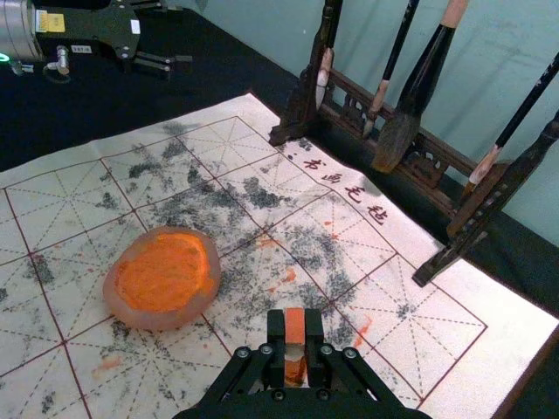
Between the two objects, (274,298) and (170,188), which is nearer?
(274,298)

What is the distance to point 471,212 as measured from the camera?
11.87 inches

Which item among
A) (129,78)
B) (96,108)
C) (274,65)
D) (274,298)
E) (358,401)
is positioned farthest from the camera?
(274,65)

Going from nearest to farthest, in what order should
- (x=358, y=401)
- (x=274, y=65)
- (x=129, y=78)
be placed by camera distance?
(x=358, y=401) → (x=129, y=78) → (x=274, y=65)

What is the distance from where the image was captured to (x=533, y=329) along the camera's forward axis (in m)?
0.302

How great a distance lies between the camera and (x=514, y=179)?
10.56 inches

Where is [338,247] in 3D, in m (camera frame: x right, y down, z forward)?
(0.062, 0.039, 0.350)

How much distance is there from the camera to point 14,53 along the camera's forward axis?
33.3 cm

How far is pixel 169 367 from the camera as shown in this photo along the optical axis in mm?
259

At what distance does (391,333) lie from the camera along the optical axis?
294 mm

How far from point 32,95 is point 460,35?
563 mm

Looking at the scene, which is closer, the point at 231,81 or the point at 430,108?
the point at 430,108

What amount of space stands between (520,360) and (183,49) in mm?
669

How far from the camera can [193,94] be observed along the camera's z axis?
1.743 feet

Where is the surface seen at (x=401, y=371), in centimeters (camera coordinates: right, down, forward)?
(9.9, 13.0, 27.3)

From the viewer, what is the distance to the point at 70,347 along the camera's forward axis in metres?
0.263

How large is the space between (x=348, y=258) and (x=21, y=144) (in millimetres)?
409

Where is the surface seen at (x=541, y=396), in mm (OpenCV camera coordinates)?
(207, 147, 268)

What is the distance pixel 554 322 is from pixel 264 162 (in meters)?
0.337

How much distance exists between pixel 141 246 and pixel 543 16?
43.5cm

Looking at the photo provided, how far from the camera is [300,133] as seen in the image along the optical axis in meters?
0.476

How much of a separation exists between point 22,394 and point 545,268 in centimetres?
47.9

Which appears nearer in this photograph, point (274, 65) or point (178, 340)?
point (178, 340)
